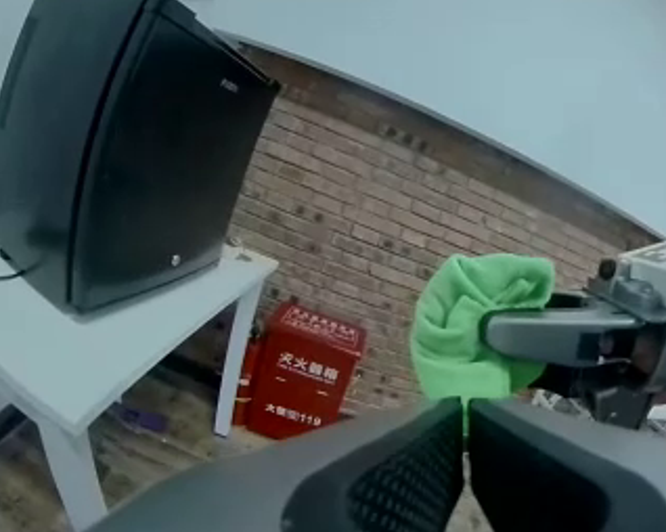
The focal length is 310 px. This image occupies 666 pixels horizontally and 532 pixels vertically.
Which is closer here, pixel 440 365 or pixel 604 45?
pixel 440 365

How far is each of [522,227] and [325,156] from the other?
85.9 cm

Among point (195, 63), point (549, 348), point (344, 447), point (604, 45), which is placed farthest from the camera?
point (604, 45)

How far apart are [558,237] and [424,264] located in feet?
2.033

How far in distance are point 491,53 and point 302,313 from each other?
1.223m

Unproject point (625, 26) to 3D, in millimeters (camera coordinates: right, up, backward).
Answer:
(1111, 1034, -709)

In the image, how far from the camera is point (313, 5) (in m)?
0.949

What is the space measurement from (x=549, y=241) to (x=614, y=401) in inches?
48.50

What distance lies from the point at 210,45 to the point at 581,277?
1.550 metres

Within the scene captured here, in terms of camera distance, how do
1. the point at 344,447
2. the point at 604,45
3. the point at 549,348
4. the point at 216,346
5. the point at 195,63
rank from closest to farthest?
the point at 344,447
the point at 549,348
the point at 195,63
the point at 604,45
the point at 216,346

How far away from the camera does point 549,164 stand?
37.00 inches

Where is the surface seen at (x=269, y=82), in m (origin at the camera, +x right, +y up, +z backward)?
(-0.166, 0.399, -0.682)

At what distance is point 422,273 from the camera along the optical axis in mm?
1258

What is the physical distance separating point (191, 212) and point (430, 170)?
861 mm

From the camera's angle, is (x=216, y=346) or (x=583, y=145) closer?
(x=583, y=145)

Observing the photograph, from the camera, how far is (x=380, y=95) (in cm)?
112.7

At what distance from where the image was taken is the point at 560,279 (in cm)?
116.7

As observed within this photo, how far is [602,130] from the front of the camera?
85.9 centimetres

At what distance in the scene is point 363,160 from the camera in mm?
1195

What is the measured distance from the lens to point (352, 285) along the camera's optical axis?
131.7 centimetres

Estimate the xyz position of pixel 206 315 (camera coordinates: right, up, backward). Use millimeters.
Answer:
(-263, -101, -690)

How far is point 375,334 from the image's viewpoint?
53.32 inches

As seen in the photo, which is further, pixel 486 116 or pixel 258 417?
pixel 258 417
